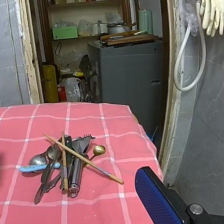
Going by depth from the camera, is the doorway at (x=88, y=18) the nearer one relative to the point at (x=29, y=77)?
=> Nope
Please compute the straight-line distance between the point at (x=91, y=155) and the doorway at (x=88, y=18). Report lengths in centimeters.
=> Approx. 190.5 centimetres
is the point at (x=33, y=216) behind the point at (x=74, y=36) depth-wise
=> Nope
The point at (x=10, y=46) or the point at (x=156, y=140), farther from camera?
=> The point at (x=156, y=140)
